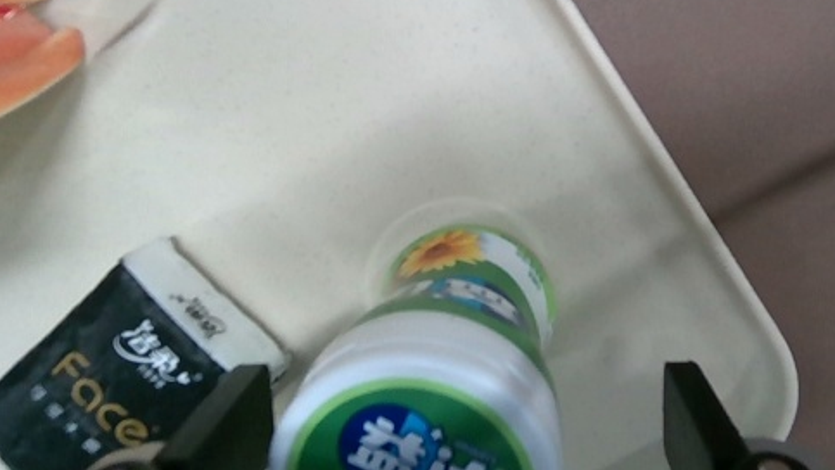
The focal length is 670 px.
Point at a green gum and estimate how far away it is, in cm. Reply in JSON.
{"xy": [422, 451], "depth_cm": 11.4}
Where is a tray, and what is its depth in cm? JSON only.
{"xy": [303, 69], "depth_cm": 18.7}
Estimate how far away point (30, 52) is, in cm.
17.5
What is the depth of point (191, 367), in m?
0.180
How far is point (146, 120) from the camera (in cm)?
19.2
